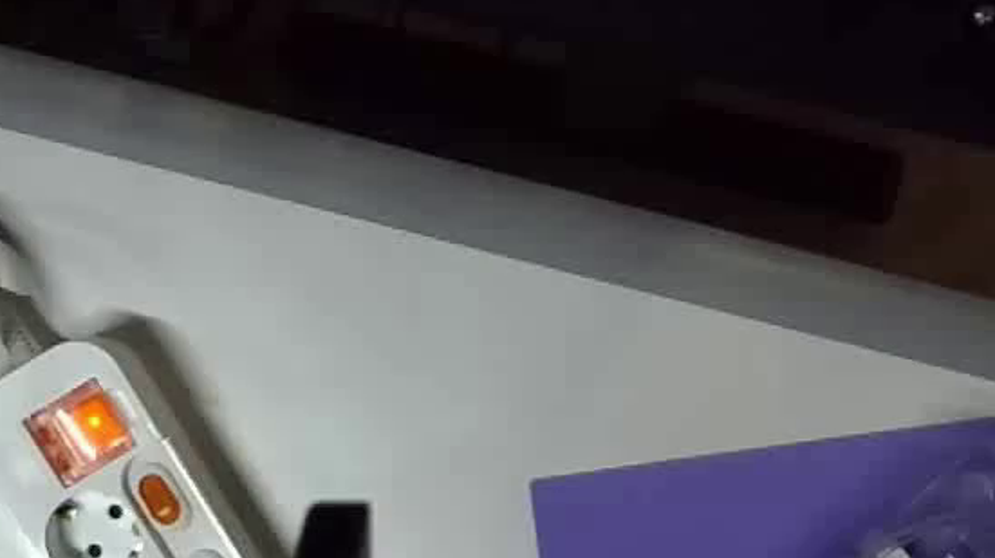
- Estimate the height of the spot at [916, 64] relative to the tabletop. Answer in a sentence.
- The spot at [916, 64] is 4.2 centimeters above the tabletop.
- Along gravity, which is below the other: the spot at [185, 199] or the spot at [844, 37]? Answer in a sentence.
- The one that's lower is the spot at [185, 199].
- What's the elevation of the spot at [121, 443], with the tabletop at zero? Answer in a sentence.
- Relative to the tabletop, the height of the spot at [121, 443] is 3.3 centimeters.
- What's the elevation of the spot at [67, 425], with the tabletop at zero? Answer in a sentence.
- Relative to the tabletop, the height of the spot at [67, 425] is 3.4 centimeters.
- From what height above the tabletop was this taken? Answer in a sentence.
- The camera is 57.0 centimeters above the tabletop.
